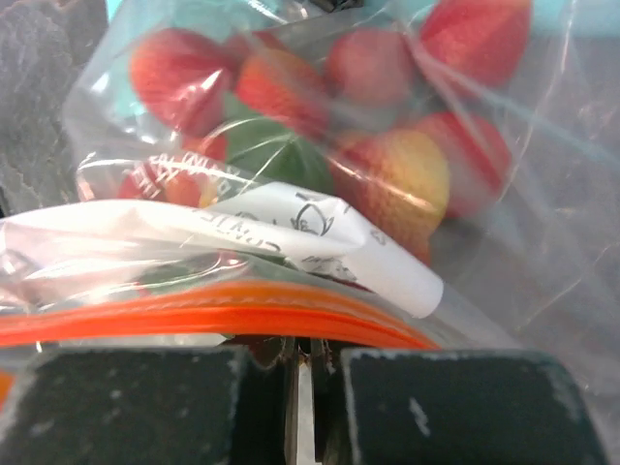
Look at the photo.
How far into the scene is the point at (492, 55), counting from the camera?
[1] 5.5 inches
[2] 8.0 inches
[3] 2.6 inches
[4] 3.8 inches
[1]
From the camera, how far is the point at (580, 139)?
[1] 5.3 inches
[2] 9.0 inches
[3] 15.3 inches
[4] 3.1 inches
[1]
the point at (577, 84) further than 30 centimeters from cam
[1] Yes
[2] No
[2]
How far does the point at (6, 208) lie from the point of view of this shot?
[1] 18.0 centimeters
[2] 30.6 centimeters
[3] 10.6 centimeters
[2]
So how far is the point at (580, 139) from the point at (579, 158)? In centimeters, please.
0.7 centimeters
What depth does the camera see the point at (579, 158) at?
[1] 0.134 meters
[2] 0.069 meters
[1]
